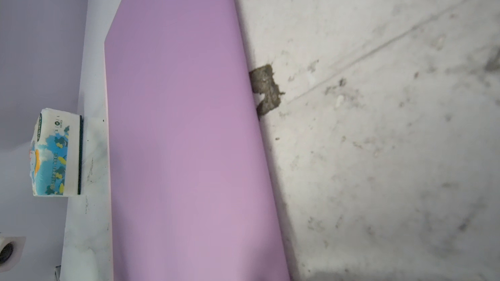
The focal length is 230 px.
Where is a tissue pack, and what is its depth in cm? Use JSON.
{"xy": [56, 152], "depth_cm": 38.5}
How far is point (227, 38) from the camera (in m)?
0.125
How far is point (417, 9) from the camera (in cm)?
7.4
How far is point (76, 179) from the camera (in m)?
0.405
